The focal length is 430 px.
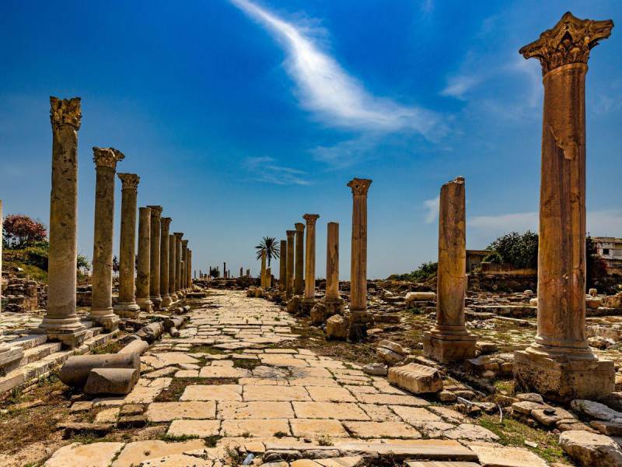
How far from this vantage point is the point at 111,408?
5.50 m

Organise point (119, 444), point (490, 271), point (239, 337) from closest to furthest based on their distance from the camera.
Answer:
1. point (119, 444)
2. point (239, 337)
3. point (490, 271)

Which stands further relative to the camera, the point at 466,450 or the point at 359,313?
the point at 359,313

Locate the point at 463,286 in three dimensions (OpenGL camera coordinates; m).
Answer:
(3.30, -1.13, -9.36)

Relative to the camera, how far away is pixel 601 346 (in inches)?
431

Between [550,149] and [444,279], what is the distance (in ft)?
11.9

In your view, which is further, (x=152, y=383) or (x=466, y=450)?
(x=152, y=383)

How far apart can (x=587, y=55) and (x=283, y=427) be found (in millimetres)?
6941

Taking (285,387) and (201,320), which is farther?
(201,320)

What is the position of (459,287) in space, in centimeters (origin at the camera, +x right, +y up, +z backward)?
(319, -116, -932)

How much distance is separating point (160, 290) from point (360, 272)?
1243 cm

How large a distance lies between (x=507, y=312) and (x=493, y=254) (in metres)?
20.8

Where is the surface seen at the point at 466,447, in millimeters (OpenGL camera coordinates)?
(1655, -2265, -4594)

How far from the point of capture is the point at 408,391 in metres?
6.95

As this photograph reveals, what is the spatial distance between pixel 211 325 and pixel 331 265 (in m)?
5.47

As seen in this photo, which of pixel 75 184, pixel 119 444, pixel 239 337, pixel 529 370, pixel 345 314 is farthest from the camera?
pixel 345 314

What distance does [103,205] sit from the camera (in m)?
12.4

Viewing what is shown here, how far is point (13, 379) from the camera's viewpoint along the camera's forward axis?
6.16 metres

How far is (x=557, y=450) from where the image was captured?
15.1 feet

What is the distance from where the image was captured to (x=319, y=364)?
8.98 meters

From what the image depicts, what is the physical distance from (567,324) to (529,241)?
3238 cm

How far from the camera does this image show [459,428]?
17.1 feet

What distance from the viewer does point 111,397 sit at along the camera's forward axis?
19.6 ft
